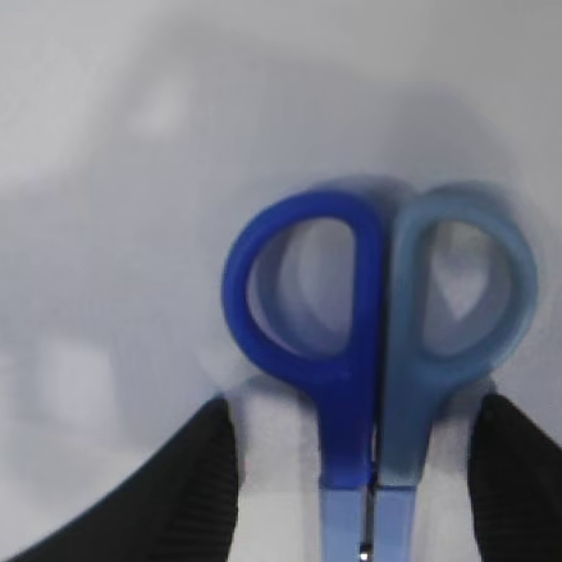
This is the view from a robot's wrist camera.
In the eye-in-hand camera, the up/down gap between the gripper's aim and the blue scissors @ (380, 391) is 0.4 inches up.
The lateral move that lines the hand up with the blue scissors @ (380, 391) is 0.2 inches right.
